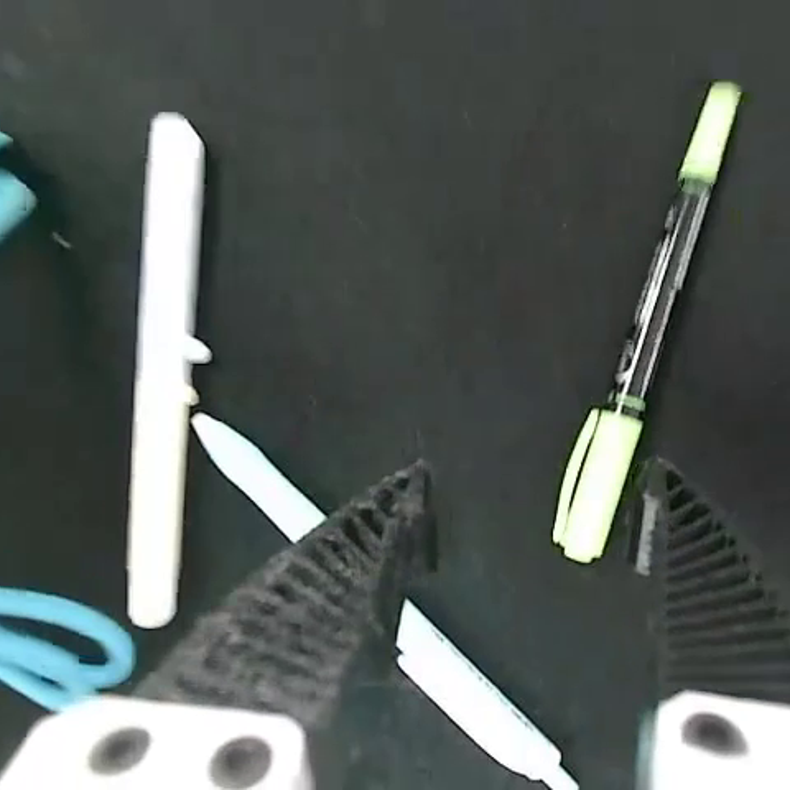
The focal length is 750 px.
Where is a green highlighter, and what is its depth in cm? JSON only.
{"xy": [649, 321], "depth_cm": 21.2}
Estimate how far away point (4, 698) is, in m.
0.209
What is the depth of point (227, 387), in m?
0.219
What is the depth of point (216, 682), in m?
0.085
